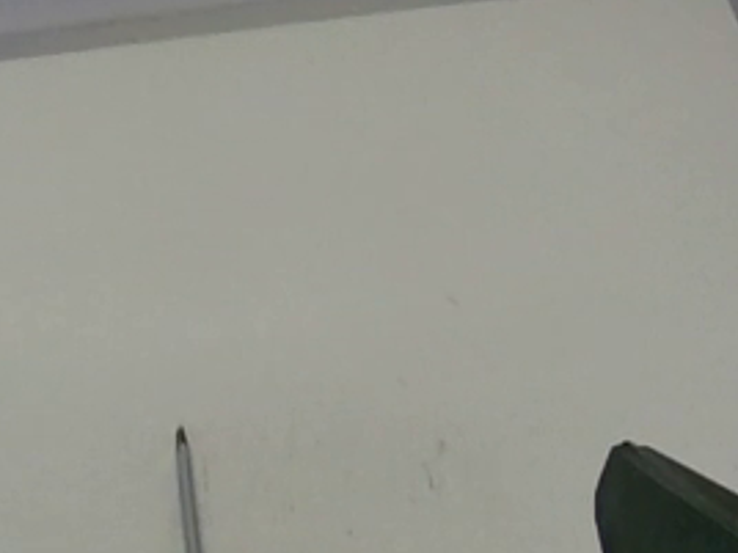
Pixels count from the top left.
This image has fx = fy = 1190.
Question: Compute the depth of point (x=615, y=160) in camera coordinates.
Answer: 55 cm.

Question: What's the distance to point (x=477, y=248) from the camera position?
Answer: 52 cm.

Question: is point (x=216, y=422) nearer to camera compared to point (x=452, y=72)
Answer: Yes.

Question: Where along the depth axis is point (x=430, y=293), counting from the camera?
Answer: 51 cm.

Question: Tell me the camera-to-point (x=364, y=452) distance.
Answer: 47 cm.

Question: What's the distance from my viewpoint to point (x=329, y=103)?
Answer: 57 cm.

